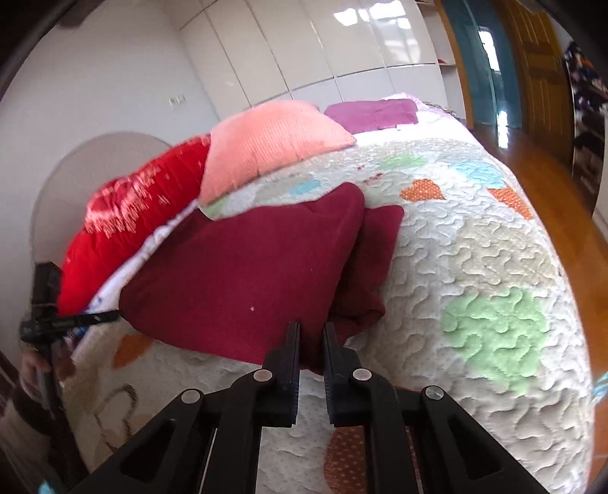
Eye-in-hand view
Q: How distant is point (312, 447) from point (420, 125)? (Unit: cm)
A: approx 69.9cm
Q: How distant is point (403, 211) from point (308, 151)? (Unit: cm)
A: approx 36.6cm
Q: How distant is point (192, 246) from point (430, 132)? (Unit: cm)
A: approx 57.6cm
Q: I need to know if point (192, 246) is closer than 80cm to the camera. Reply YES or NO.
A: YES
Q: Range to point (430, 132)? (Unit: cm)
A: About 44.3cm.
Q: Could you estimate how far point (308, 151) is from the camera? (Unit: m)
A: Estimated at 0.514m.
